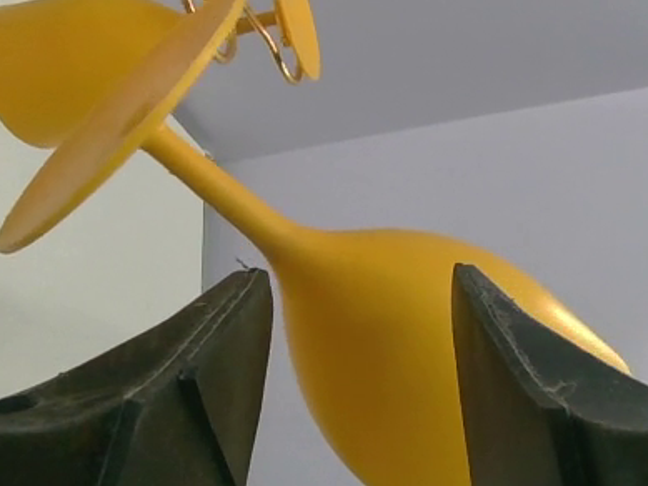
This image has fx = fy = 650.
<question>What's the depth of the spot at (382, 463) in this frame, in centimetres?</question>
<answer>16.8 centimetres or so.</answer>
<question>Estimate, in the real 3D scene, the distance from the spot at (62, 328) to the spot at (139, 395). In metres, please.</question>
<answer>It comes to 0.654 metres.</answer>
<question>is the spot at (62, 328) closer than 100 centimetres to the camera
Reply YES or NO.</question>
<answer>YES</answer>
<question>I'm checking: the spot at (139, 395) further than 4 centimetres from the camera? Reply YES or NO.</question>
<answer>YES</answer>
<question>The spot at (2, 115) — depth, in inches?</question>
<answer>The spot at (2, 115) sits about 14.3 inches away.</answer>
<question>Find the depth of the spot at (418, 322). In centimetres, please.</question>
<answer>Roughly 15.9 centimetres.</answer>
